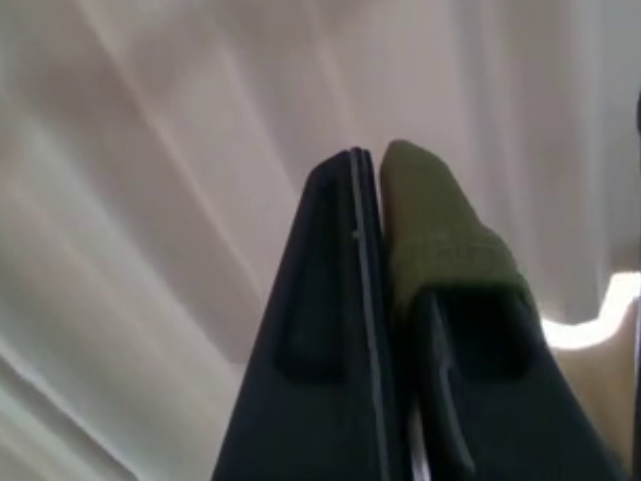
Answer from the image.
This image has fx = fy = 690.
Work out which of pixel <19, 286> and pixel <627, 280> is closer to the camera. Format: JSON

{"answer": "pixel <19, 286>"}

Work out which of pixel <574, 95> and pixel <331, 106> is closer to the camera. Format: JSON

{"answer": "pixel <331, 106>"}

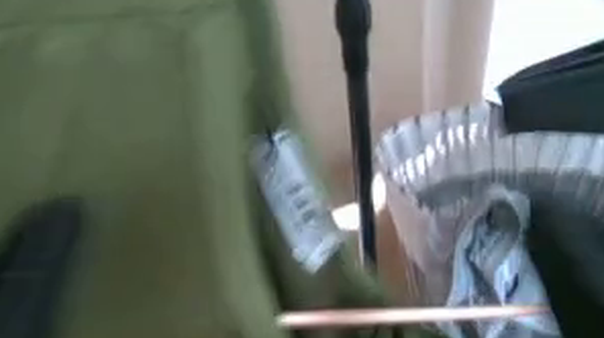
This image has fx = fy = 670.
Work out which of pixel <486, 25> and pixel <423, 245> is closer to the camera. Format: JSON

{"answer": "pixel <423, 245>"}

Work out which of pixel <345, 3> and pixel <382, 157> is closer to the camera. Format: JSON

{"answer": "pixel <345, 3>"}

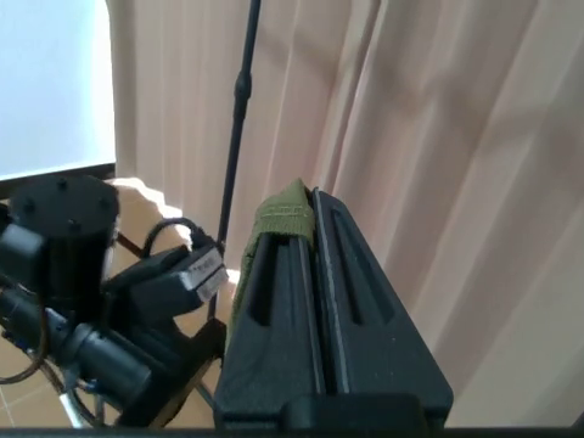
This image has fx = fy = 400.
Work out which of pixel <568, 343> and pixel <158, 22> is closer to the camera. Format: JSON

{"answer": "pixel <568, 343>"}

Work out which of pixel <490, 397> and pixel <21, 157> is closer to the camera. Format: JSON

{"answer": "pixel <490, 397>"}

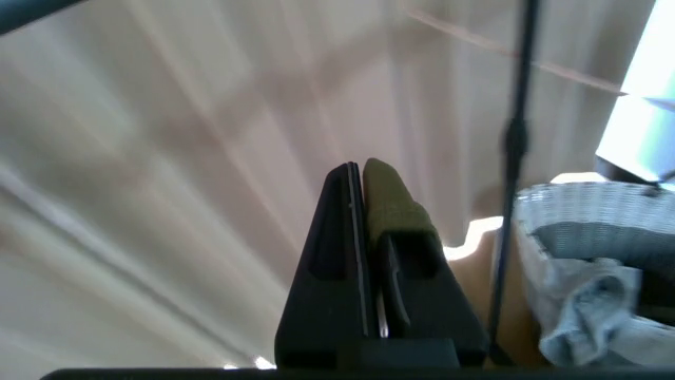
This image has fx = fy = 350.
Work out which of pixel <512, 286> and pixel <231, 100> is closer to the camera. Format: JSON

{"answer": "pixel <231, 100>"}

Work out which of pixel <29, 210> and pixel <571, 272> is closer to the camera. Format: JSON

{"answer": "pixel <29, 210>"}

